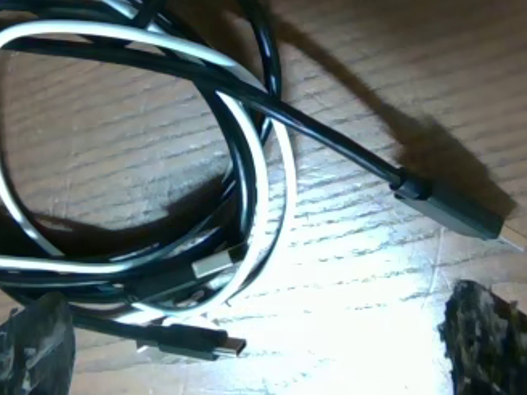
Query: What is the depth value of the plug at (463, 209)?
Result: Estimated at 14.9 centimeters.
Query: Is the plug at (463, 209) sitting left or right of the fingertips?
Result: From what I can see, right.
